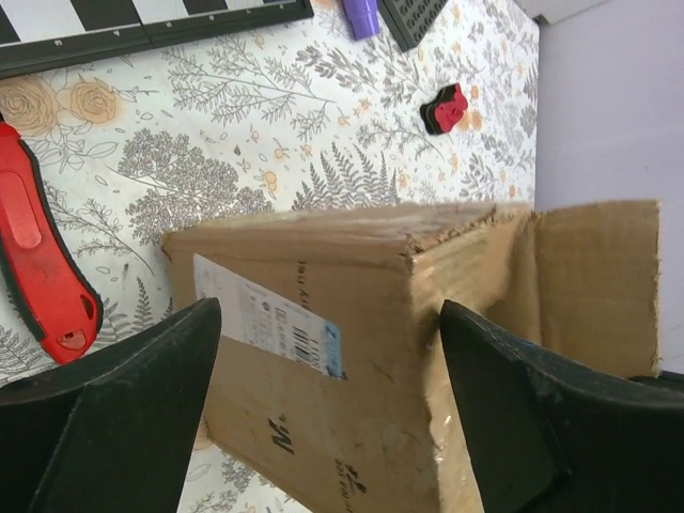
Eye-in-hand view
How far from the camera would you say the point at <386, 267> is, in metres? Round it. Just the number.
0.14
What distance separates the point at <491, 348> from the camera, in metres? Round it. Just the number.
0.10
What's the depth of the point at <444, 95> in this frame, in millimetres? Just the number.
525
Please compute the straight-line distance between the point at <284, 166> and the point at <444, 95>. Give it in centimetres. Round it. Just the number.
27
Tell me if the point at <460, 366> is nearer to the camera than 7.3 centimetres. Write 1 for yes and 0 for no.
0
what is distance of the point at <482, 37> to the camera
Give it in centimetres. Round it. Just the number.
61
